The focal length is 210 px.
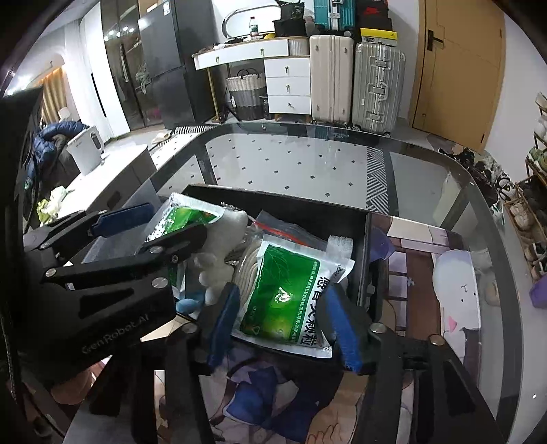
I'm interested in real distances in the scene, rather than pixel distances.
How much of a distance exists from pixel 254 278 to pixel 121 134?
10.988ft

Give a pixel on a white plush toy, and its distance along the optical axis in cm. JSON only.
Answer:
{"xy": [222, 246], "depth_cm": 14.8}

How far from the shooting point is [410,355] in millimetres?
61

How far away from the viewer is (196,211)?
0.477ft

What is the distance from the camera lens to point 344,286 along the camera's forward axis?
143 mm

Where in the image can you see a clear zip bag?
(291, 232)

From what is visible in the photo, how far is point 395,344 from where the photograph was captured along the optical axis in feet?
0.21

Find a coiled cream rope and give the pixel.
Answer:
(248, 270)

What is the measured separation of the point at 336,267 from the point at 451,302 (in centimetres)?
15.7

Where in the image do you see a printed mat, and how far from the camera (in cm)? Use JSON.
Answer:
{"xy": [427, 260], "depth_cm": 20.4}

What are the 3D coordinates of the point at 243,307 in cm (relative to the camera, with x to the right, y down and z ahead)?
(-2.6, 4.7, 13.0)

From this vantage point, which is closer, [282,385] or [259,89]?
[282,385]

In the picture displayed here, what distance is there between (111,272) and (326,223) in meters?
0.16

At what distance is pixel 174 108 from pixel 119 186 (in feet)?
4.93

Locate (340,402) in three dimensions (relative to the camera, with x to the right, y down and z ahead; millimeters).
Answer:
(46, 134, 126)

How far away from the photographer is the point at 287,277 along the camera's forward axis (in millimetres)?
139

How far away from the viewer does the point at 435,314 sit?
6.41 inches

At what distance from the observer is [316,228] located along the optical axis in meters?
0.18

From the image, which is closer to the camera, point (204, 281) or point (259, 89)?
point (204, 281)

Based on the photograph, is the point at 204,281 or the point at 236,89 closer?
the point at 204,281

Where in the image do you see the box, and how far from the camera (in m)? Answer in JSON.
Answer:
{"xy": [274, 202], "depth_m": 0.176}

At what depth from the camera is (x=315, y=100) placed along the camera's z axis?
1286 mm
